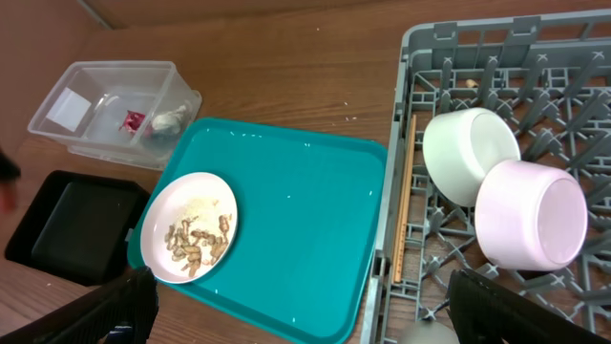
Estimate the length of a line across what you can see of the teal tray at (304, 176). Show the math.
Physical size ≈ 31.1 cm
Edge pixels: (246, 320), (274, 127)
Size in pixels = √((274 - 246)² + (320 - 127)²) = 195 px
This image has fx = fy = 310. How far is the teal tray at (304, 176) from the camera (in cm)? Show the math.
Distance from the camera = focal length × physical size / size in pixels = 310 × 31.1 / 195 = 49.4 cm
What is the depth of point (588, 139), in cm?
39.1
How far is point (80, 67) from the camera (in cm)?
69.0
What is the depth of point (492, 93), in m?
0.383
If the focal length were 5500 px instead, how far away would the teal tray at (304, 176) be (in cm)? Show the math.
Distance from the camera = focal length × physical size / size in pixels = 5500 × 31.1 / 195 = 877.2 cm
